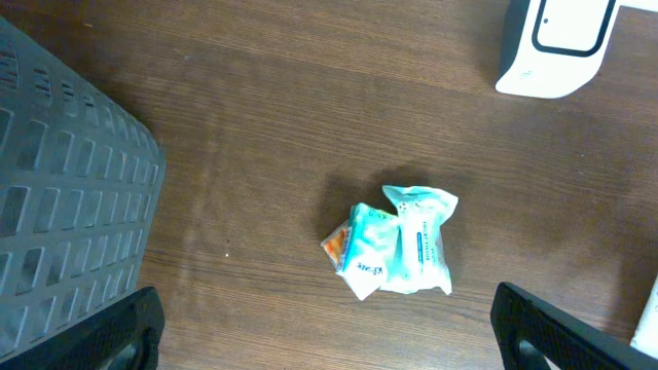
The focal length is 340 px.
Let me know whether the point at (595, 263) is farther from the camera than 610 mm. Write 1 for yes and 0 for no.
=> 0
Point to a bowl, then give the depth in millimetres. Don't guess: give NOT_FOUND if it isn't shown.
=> NOT_FOUND
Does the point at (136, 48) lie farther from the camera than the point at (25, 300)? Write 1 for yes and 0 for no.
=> 1
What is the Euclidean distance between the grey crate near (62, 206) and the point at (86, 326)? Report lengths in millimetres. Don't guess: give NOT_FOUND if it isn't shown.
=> 193
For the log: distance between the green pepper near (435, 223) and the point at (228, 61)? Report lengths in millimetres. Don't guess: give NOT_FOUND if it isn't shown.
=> NOT_FOUND
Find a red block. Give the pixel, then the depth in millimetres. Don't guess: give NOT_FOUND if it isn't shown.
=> NOT_FOUND
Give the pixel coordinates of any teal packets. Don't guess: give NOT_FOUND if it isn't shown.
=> (401, 252)
